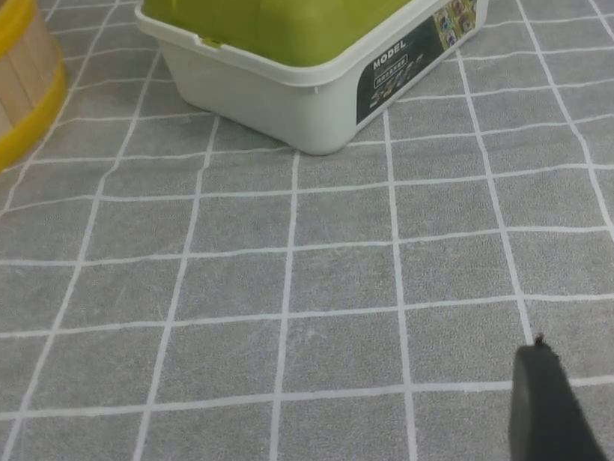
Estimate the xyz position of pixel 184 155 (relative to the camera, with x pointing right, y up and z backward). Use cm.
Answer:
(-7.1, 4.4, -40.5)

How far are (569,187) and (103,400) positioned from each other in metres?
0.24

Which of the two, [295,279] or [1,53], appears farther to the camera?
[1,53]

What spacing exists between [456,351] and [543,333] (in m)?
0.04

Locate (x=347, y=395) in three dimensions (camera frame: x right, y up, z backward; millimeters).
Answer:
(16, -64, -263)

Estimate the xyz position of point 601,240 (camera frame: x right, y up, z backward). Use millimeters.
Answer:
(135, -5, -304)

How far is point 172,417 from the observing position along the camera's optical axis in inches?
10.63

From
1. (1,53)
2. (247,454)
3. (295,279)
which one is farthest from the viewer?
(1,53)

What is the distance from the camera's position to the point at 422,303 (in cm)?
29.1

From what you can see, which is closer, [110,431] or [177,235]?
[110,431]

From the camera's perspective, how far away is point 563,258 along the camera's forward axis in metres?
0.30

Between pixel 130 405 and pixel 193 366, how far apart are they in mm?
28

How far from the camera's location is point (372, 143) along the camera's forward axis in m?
0.39

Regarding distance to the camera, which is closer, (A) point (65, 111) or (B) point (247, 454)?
(B) point (247, 454)

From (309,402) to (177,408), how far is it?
5.3 cm

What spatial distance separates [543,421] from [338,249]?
23.5 cm

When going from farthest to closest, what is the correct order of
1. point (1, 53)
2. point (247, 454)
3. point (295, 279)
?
1. point (1, 53)
2. point (295, 279)
3. point (247, 454)

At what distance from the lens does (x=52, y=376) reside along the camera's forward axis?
296 millimetres

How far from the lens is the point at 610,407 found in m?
0.24

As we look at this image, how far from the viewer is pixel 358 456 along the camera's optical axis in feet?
0.80

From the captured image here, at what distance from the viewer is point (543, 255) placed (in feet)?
0.99

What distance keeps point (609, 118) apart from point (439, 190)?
0.381ft

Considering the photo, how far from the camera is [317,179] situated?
0.37 meters
